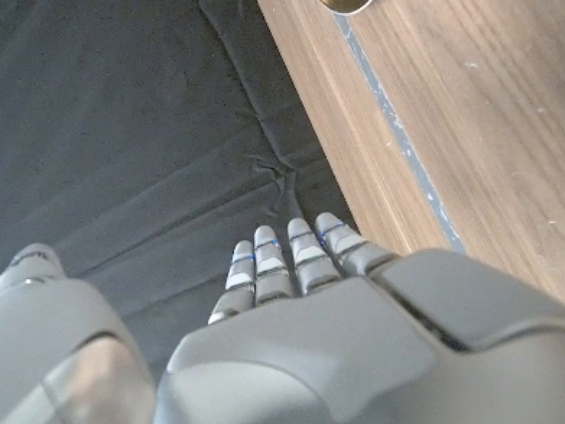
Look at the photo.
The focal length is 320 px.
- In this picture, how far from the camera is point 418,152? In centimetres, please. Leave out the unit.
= 27.8
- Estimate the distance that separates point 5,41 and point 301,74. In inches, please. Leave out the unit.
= 29.2
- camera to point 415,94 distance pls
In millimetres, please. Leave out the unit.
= 252
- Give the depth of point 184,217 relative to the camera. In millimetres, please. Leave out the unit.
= 554
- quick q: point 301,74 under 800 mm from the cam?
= yes
